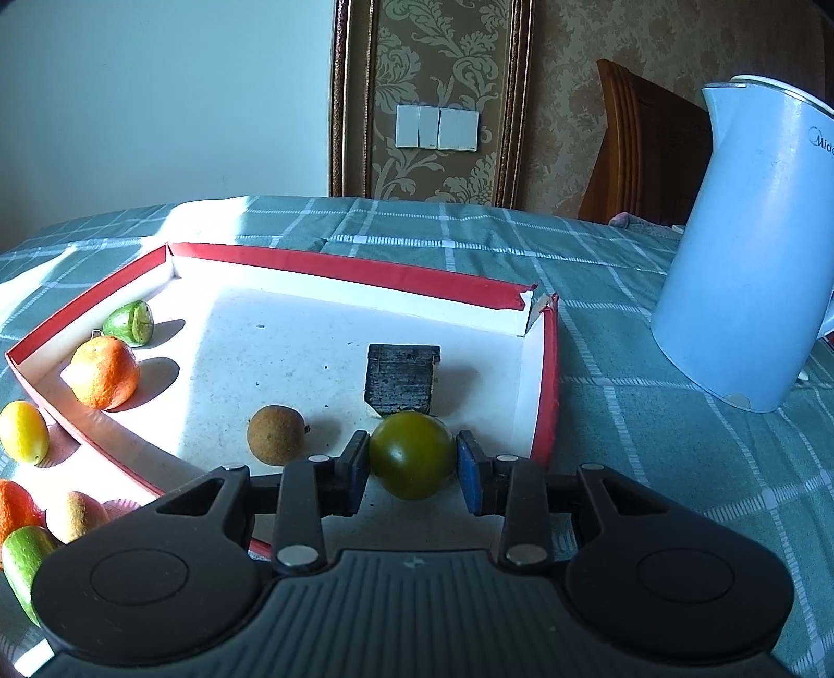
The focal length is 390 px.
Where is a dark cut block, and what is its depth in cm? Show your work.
Pixel: (401, 384)
Edges: (365, 380), (434, 382)
Apparent size = sqrt((434 - 365)^2 + (382 - 380)^2) = 69 px
Actual size ≈ 3.0 cm
Distance = focal length * actual size / apparent size = 390 * 3.0 / 69 = 17.0 cm
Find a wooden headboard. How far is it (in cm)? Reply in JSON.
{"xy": [640, 146], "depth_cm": 74.5}
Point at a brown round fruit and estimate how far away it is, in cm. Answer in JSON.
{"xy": [276, 435], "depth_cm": 15.1}
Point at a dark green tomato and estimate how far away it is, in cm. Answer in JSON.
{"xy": [411, 453], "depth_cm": 12.4}
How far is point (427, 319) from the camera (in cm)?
25.8
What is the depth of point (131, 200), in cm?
66.6
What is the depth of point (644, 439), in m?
0.18
